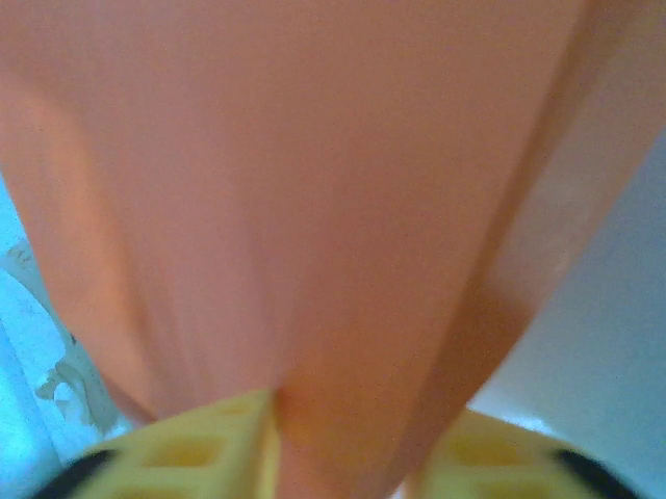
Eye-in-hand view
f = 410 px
The depth at the surface at (x=599, y=338) is 7.8cm.
The depth at the surface at (x=570, y=400) is 8.4cm.
The depth at the surface at (x=97, y=226) is 16.1cm.
The depth at the surface at (x=631, y=389) is 7.6cm.
The depth at the surface at (x=440, y=438) is 6.9cm.
